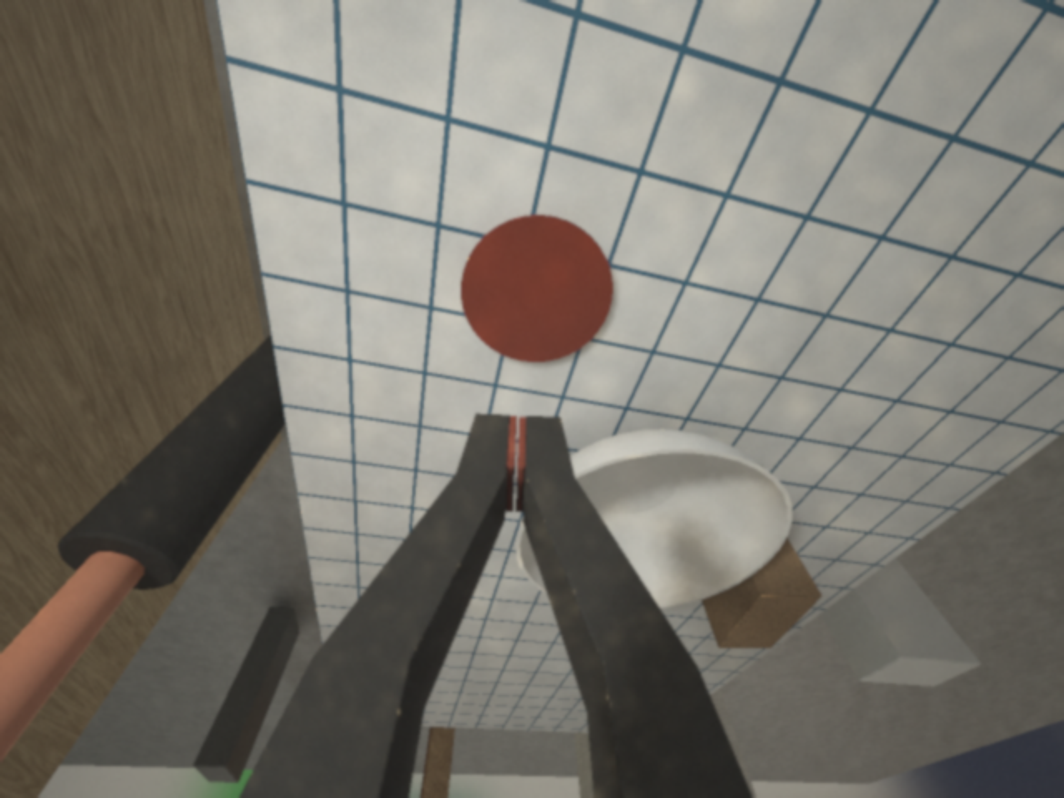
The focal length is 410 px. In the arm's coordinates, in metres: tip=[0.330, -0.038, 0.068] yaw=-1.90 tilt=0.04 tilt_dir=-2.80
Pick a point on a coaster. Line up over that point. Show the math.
Coaster: at (536, 288)
Where the gripper would land: (518, 273)
Offset right in the image ≈ 0.010 m
Offset up in the image ≈ -0.008 m
Image right, in the arm's axes = (cos(yaw), sin(yaw)) = (cos(-1.90), sin(-1.90)) = (-0.323, -0.946)
Image up, in the arm's axes = (-sin(yaw), cos(yaw)) = (0.946, -0.323)
Move = offset right * image right + offset up * image up = 0.010 * (-0.323, -0.946) + (-0.008) * (0.946, -0.323) = (-0.011, -0.007) m
Goal = tip + move = (0.330, -0.038) + (-0.011, -0.007) = (0.319, -0.045) m
Length of the move = sqrt((-0.011)^2 + (-0.007)^2) = 0.013 m
Lined up before the move (within 0.02 m)? 0.013 < 0.02, so yes
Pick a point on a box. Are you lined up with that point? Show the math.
Box: at (763, 602)
Where the gripper would land: (518, 273)
Offset right in the image ≈ 0.212 m
Offset up in the image ≈ -0.247 m
Image right, in the arm's axes = (cos(yaw), sin(yaw)) = (cos(-1.90), sin(-1.90)) = (-0.323, -0.946)
Image up, in the arm's axes = (-sin(yaw), cos(yaw)) = (0.946, -0.323)
Move = offset right * image right + offset up * image up = 0.212 * (-0.323, -0.946) + (-0.247) * (0.946, -0.323) = (-0.302, -0.121) m
Goal = tip + move = (0.330, -0.038) + (-0.302, -0.121) = (0.028, -0.159) m
Length of the move = sqrt((-0.302)^2 + (-0.121)^2) = 0.325 m
Lined up (within 0.02 m)? 0.325 >= 0.02, so no
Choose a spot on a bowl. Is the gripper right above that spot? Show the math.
Bowl: at (680, 511)
Where the gripper would land: (518, 273)
Offset right in the image ≈ 0.147 m
Offset up in the image ≈ -0.200 m
Image right, in the arm's axes = (cos(yaw), sin(yaw)) = (cos(-1.90), sin(-1.90)) = (-0.323, -0.946)
Image up, in the arm's axes = (-sin(yaw), cos(yaw)) = (0.946, -0.323)
Move = offset right * image right + offset up * image up = 0.147 * (-0.323, -0.946) + (-0.200) * (0.946, -0.323) = (-0.237, -0.074) m
Goal = tip + move = (0.330, -0.038) + (-0.237, -0.074) = (0.093, -0.112) m
Length of the move = sqrt((-0.237)^2 + (-0.074)^2) = 0.248 m
Lined up (within 0.02 m)? 0.248 >= 0.02, so no
